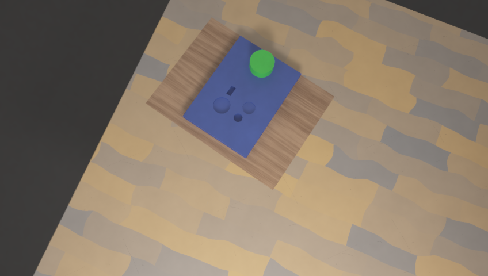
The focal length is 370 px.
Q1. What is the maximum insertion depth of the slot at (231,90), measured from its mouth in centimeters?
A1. 0.9

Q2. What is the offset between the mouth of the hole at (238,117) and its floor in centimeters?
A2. 0.9

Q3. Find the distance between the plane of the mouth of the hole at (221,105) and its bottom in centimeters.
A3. 0.6

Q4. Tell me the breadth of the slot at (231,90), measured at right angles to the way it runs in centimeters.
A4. 1.0

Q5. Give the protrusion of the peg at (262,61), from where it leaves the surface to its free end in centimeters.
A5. 2.5

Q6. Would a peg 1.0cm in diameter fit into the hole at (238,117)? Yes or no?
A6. yes

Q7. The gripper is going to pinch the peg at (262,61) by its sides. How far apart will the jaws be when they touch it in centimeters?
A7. 5.3

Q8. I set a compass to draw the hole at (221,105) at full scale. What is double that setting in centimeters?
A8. 3.6

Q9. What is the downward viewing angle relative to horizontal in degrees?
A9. 79

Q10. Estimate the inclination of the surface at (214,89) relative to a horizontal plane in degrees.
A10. 0

